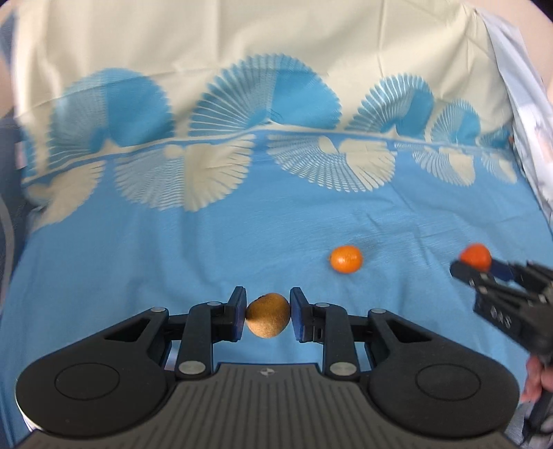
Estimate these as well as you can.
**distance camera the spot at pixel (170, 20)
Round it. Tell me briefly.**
Along the camera's viewing axis, the spot at pixel (170, 20) is 0.27 metres out.

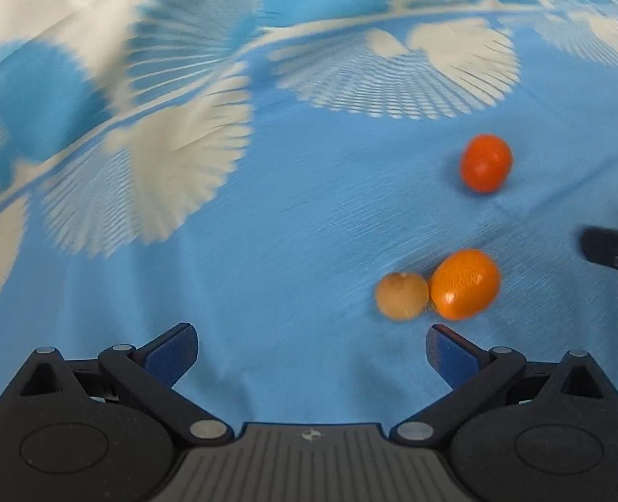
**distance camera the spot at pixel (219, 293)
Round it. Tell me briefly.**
Along the camera's viewing axis, the spot at pixel (219, 293) is 0.20 metres out.

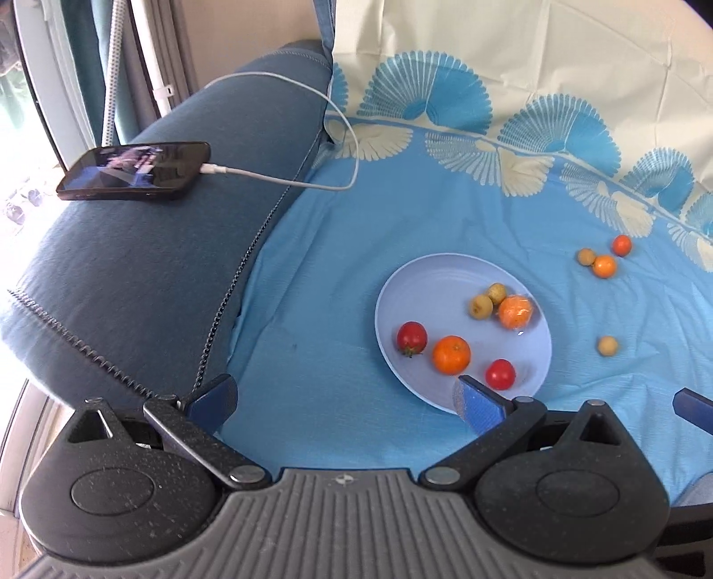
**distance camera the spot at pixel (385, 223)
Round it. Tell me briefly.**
Along the camera's viewing axis, the spot at pixel (385, 223) is 0.43 metres out.

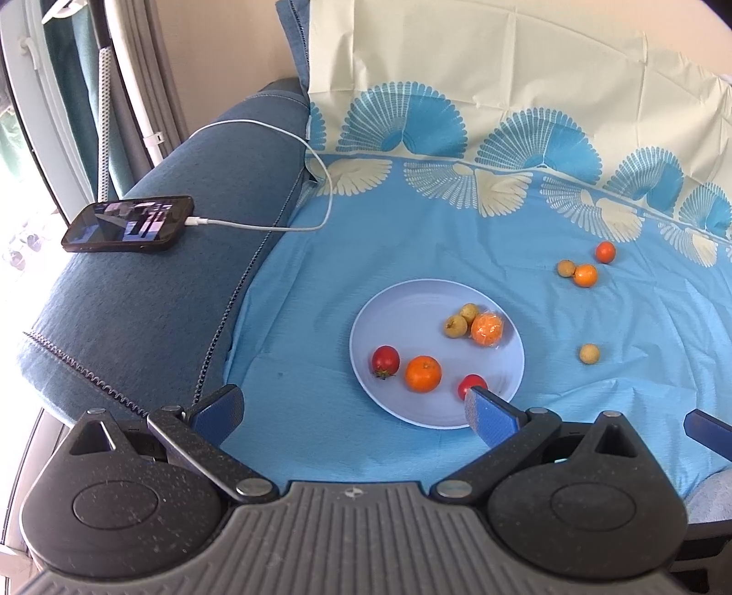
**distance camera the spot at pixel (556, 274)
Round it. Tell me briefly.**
Along the camera's viewing axis, the spot at pixel (556, 274) is 0.44 metres out.

